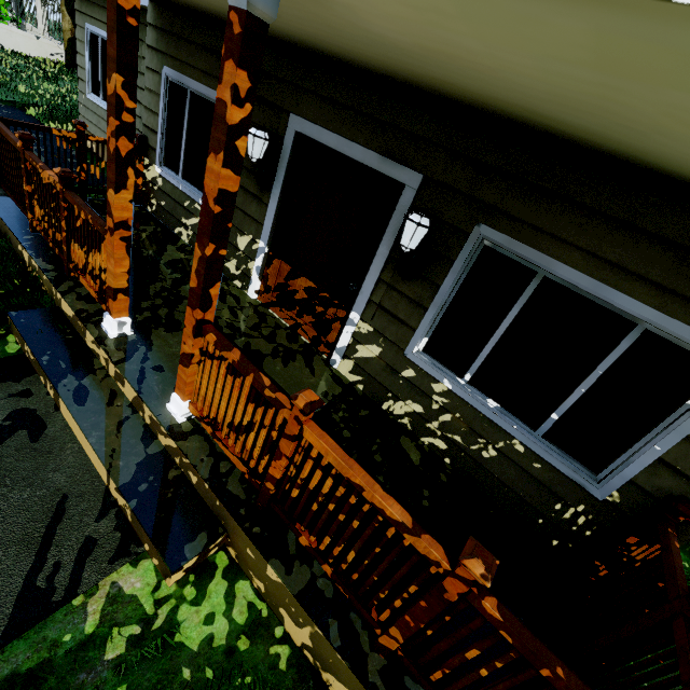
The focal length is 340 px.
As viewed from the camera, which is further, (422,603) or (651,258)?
(651,258)

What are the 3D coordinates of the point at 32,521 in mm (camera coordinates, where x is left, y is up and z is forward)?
(2051, -1159, 2268)

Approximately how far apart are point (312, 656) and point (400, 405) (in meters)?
2.18

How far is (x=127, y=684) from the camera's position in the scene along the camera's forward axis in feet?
6.10

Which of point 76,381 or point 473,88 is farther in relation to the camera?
point 76,381

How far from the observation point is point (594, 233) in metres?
2.40

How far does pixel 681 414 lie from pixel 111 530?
3.98m

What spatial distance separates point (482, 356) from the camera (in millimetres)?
3090

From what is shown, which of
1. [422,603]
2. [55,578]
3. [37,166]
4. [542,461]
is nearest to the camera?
[422,603]

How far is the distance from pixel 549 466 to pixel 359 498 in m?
1.64

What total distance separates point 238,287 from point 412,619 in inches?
167

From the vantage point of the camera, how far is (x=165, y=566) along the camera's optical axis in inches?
85.8

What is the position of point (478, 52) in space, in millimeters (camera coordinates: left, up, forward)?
(-559, 1229, 1448)

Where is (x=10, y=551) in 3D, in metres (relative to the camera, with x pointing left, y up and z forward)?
(2.05, -1.27, 2.12)

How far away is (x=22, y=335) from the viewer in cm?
314

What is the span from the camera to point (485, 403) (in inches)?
124

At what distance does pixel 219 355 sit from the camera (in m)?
2.37

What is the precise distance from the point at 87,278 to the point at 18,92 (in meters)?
11.5

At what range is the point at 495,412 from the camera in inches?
122

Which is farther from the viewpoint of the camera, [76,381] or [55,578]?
[76,381]

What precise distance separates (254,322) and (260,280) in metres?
0.69

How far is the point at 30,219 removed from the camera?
4055 millimetres

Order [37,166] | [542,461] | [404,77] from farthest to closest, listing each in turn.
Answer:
[37,166], [542,461], [404,77]
